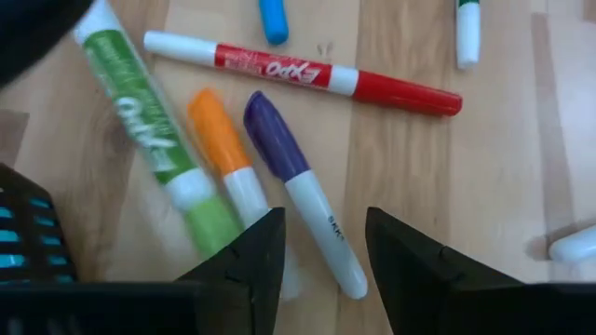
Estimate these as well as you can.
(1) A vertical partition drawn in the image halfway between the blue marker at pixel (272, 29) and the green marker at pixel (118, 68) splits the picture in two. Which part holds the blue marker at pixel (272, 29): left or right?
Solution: right
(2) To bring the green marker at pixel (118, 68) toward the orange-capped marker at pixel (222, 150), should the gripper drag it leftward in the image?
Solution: no
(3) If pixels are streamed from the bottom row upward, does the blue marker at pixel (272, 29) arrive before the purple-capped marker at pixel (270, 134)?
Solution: no
